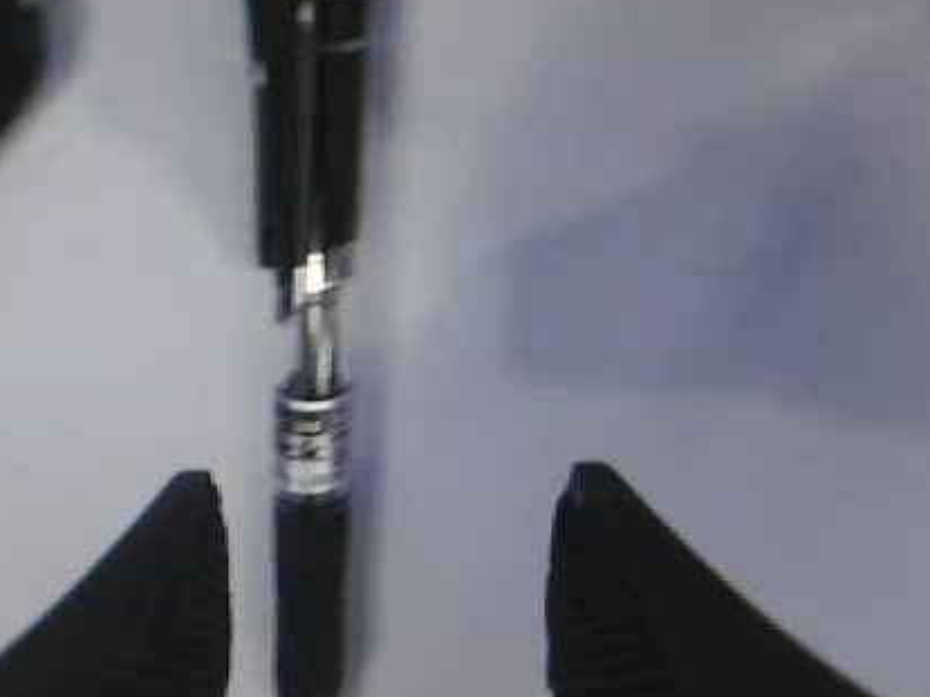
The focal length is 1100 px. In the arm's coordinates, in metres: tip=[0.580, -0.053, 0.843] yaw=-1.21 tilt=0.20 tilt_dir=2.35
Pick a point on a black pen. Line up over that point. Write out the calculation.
Black pen: at (310, 447)
Spot straight below the gripper: (428, 303)
Error right in the image ~ -0.015 m
Error up in the image ~ -0.020 m
Image right, in the arm's axes = (cos(yaw), sin(yaw)) = (cos(-1.21), sin(-1.21)) = (0.353, -0.936)
Image up, in the arm's axes = (-sin(yaw), cos(yaw)) = (0.936, 0.353)
Move = error right * image right + error up * image up = -0.015 * (0.353, -0.936) + (-0.020) * (0.936, 0.353) = (-0.024, 0.007) m
Goal = tip + move = (0.580, -0.053) + (-0.024, 0.007) = (0.556, -0.046) m
Distance to move = sqrt((-0.024)**2 + 0.007**2) = 0.025 m
Lined up already (within 0.02 m)? 0.025 >= 0.02, so no
